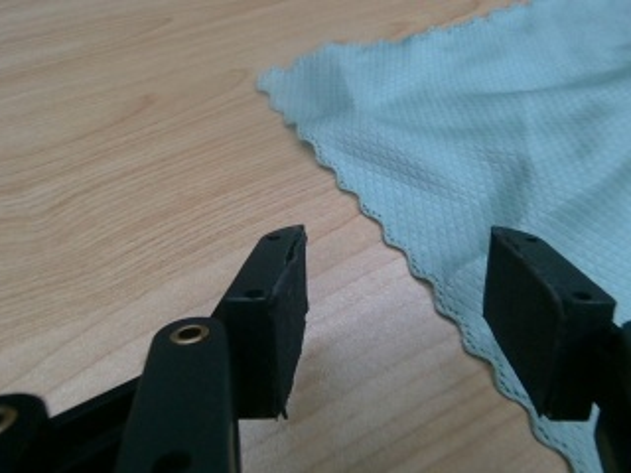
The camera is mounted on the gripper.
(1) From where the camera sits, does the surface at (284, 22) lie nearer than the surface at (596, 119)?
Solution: no
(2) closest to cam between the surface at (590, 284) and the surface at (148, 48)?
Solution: the surface at (590, 284)
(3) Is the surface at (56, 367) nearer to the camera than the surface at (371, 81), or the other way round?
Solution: the surface at (56, 367)
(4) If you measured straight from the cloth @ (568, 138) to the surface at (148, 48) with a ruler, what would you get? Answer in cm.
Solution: about 19.5 centimetres
